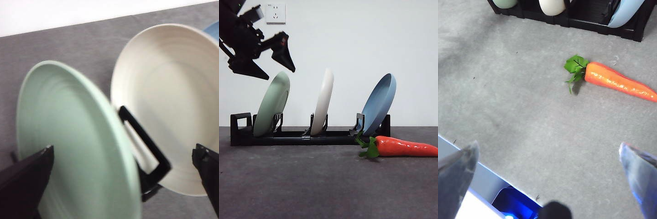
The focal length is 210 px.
How far does the TCP still need to travel forward to reach the level of the green plate at <71, 141>?
0.076 m
Compared with the jaws, is the green plate at <71, 141> on the left or the right?
Left
